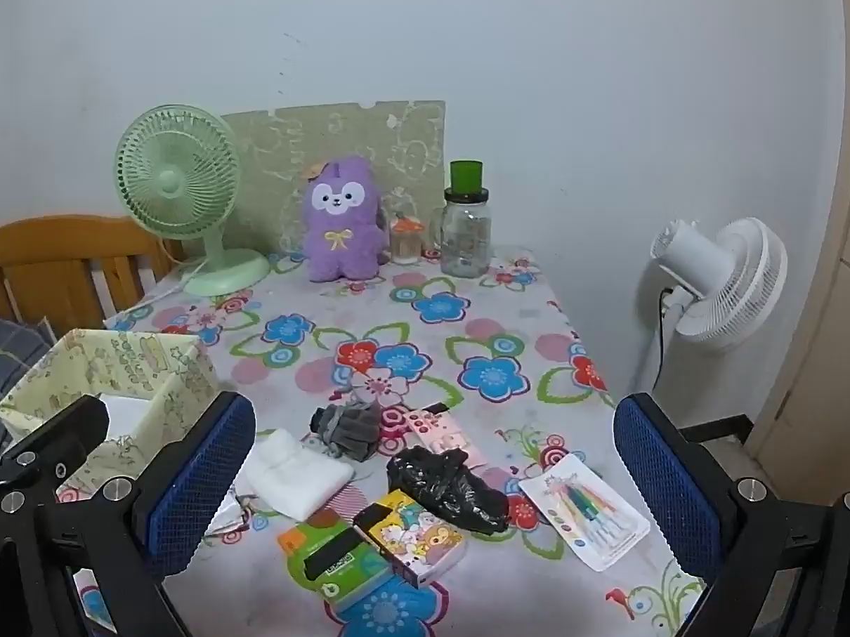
**Real dimensions only: which is smaller, the purple plush at pixel [345, 239] or the yellow cartoon tissue pack at pixel [419, 547]?**
yellow cartoon tissue pack

**Toward which side of the frame must the yellow cartoon tissue pack at pixel [419, 547] be moved to get to the white cloth at pixel [286, 474]? Say left or right.**
left

**When the yellow cartoon tissue pack at pixel [419, 547] is the comparison point, does the white fan at pixel [731, 277] sit closer to the camera or farther from it?**
farther

**Which side of the image would the white fan at pixel [731, 277] move toward on its way to the purple plush at pixel [345, 239], the left or the right?**
left

**To get the white cloth at pixel [286, 474] to the purple plush at pixel [345, 239], which way does it have to go in the frame: down or up?**
up

